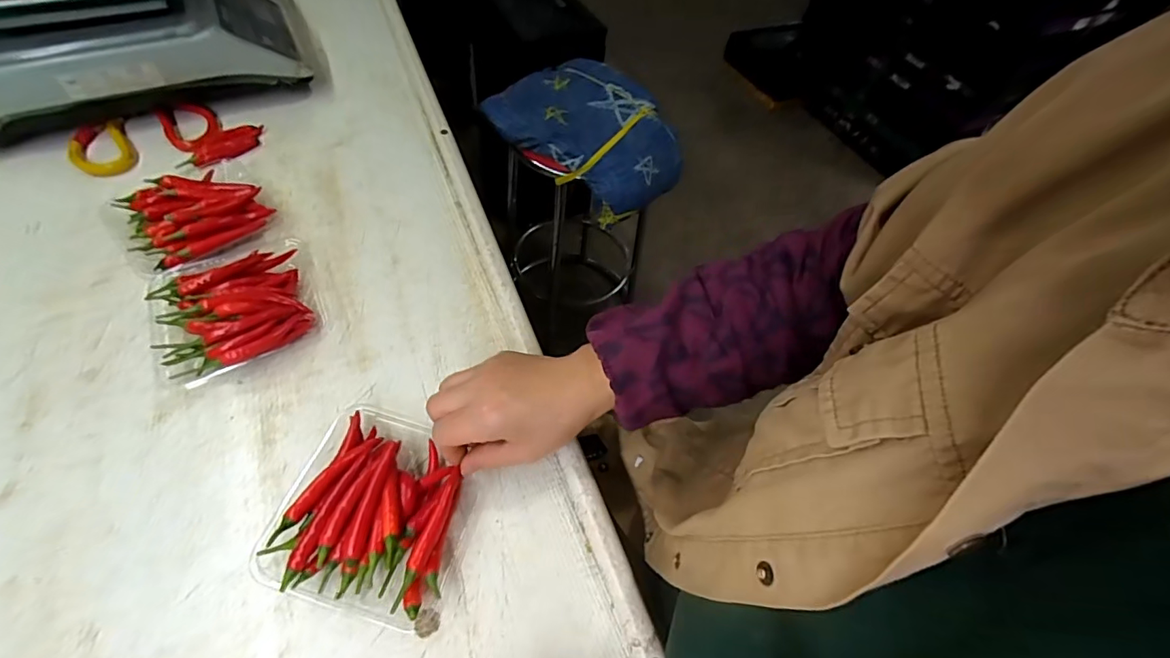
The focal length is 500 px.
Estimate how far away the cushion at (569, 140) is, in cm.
98.6
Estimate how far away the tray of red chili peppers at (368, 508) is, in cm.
34.9
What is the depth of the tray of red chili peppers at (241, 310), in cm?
43.3
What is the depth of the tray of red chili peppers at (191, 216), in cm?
49.0
